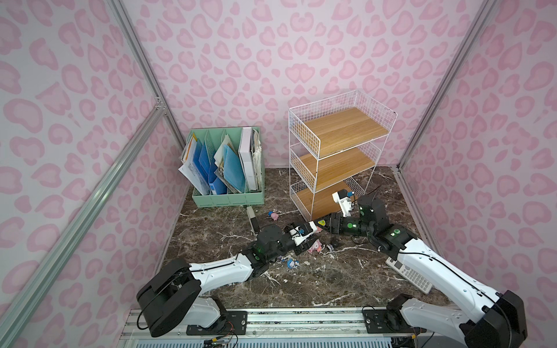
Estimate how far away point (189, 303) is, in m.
0.439
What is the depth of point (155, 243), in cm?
93.9
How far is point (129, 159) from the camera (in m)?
0.742
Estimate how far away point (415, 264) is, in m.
0.508
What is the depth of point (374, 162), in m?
0.895
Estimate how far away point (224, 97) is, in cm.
96.2
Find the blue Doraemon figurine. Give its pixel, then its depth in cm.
(291, 264), 86.0 cm
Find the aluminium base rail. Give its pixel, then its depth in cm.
(233, 322), 74.9 cm
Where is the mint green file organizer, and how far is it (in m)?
(234, 199), 1.031 m
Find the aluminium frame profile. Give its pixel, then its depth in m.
(105, 190), 0.634 m
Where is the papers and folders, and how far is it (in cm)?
(230, 170), 95.7 cm
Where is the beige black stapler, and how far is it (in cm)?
(252, 217), 97.6 cm
